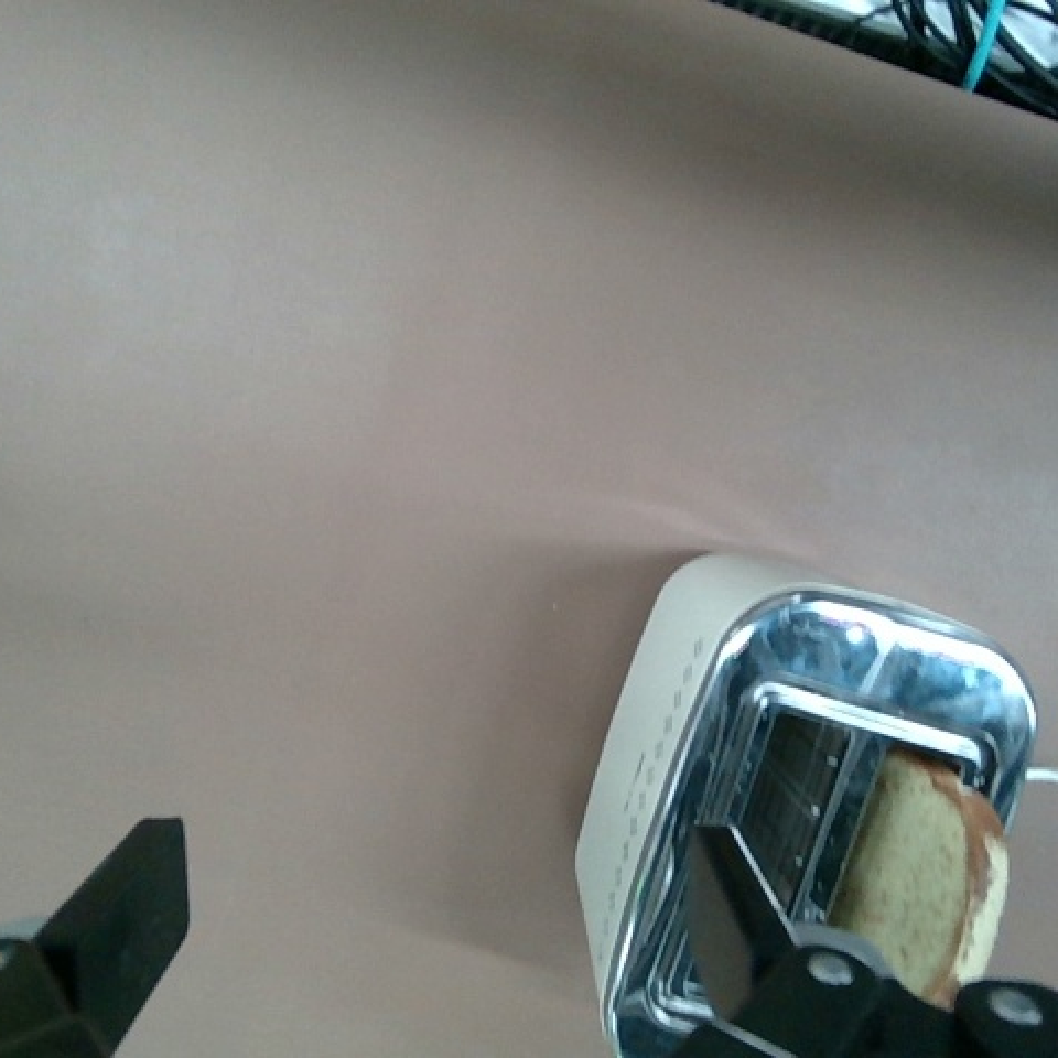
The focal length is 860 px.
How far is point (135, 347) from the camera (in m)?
0.538
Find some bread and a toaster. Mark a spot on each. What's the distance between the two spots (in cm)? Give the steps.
Bread: at (920, 871), depth: about 35.6 cm
Toaster: at (675, 772), depth: about 37.9 cm
Difference across the image: about 10.5 cm
Depth difference = 37.9 - 35.6 = 2.3 cm
Straight-line distance = sqrt(difference across the image^2 + depth difference^2) = sqrt(10.5^2 + 2.3^2) = 10.7 cm
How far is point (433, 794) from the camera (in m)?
0.559
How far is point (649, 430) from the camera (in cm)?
54.2
